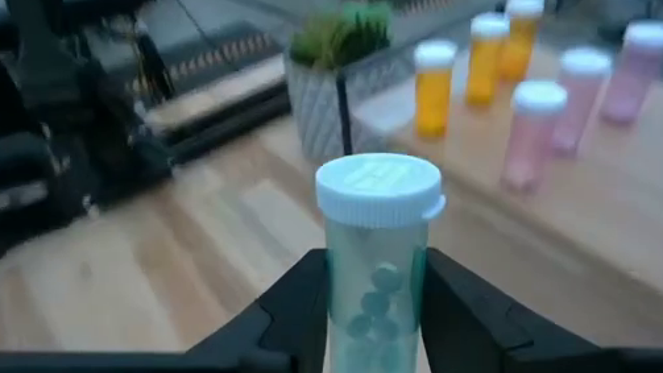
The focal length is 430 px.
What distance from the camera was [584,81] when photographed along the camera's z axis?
248 millimetres

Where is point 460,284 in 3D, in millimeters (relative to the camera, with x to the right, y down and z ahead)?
(25, 19, 83)

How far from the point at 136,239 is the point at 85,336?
0.12 metres

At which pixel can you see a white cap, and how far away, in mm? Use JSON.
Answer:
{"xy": [378, 190], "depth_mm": 86}

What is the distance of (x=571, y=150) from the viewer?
28.6 centimetres

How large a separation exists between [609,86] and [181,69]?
284.3 cm

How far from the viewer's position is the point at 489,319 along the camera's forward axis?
2.68 inches

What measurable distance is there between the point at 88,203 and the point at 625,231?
51.8 cm

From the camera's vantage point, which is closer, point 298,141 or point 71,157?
point 71,157

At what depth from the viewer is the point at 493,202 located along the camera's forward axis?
26.6cm

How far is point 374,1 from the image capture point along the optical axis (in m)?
3.39

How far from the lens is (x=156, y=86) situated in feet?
4.23

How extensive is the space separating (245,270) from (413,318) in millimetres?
346

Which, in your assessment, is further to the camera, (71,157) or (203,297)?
(71,157)

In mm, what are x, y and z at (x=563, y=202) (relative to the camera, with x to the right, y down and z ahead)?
(136, 9, 251)

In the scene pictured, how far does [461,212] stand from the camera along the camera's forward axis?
0.46 m

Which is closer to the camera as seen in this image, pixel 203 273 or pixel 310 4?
pixel 203 273

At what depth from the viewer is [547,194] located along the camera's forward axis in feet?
0.84
